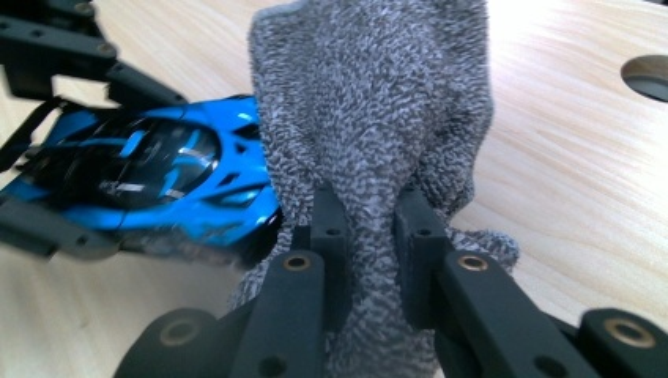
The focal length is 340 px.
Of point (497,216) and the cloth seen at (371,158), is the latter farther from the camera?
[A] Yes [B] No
[B]
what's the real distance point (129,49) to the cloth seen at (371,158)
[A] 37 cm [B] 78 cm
[A]
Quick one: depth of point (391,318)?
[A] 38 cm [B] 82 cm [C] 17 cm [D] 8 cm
[D]
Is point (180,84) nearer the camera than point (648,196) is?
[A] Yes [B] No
[B]
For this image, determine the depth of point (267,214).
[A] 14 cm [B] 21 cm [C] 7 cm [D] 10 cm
[D]
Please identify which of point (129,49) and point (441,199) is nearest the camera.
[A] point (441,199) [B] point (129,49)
[A]
